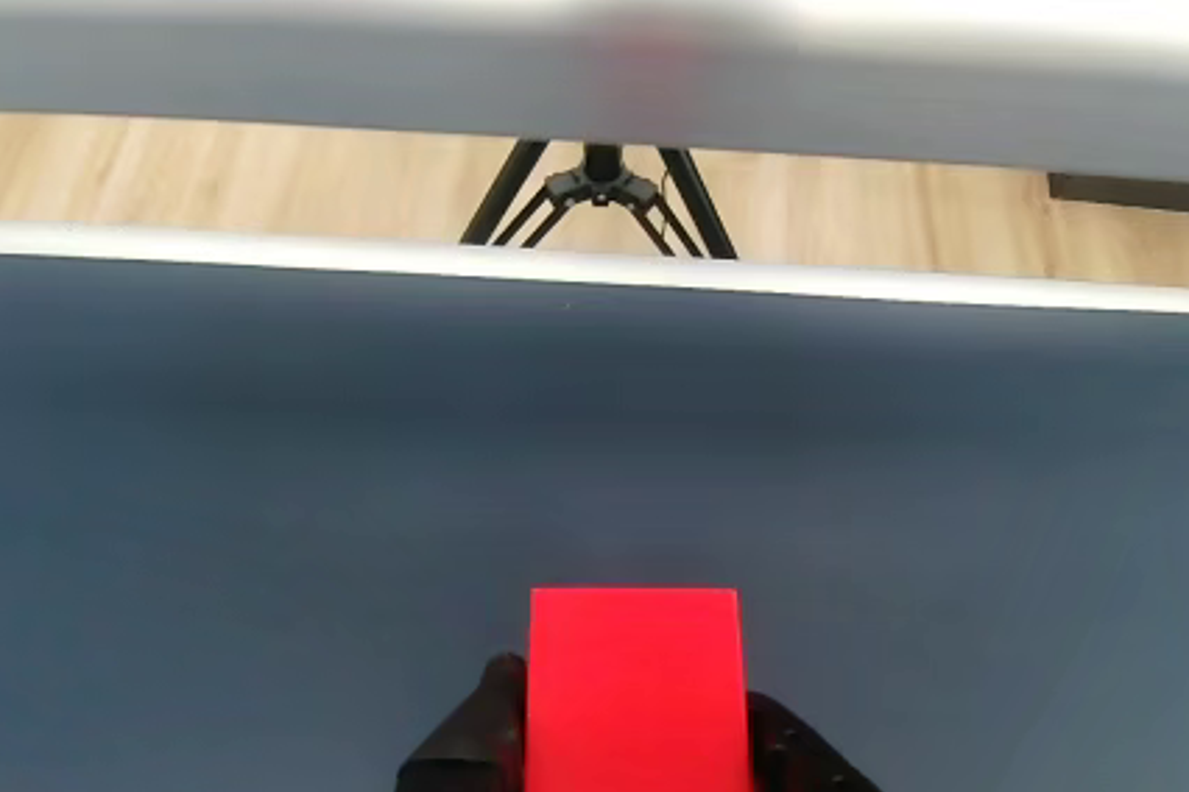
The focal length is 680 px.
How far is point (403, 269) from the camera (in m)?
0.174
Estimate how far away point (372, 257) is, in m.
0.175
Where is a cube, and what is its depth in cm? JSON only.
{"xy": [634, 706], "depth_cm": 11.5}
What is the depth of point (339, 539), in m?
0.162
